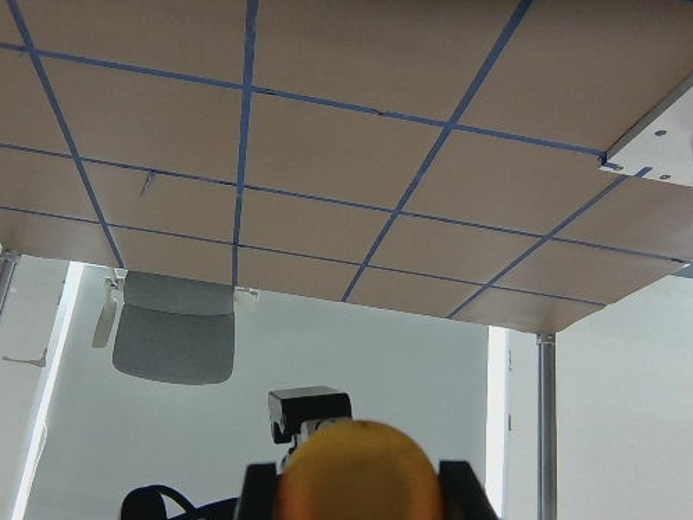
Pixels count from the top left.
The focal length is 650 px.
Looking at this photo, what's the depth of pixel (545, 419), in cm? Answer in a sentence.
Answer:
The z-distance from the camera to pixel (545, 419) is 144.7 cm.
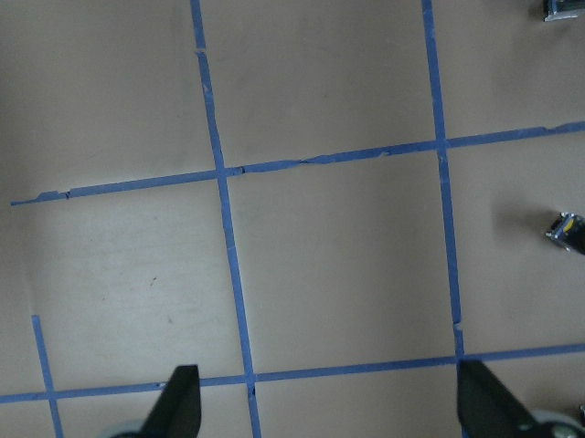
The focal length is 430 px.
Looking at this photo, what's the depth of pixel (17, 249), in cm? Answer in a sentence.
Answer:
The z-distance from the camera to pixel (17, 249) is 49.8 cm.
